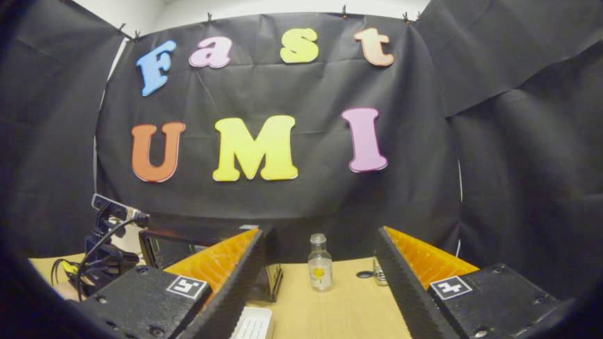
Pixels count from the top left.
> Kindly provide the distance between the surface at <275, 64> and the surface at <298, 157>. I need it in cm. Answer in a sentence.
The estimated distance from the surface at <298, 157> to the surface at <275, 64> is 53.5 cm.
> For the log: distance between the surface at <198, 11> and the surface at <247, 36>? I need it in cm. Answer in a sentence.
The segment joining the surface at <198, 11> and the surface at <247, 36> has a length of 106.2 cm.
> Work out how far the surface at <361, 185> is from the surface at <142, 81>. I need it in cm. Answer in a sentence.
In the real scene, the surface at <361, 185> and the surface at <142, 81> are separated by 127.2 cm, point to point.
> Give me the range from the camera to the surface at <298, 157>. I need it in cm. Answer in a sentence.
The estimated depth of the surface at <298, 157> from the camera is 91.6 cm.
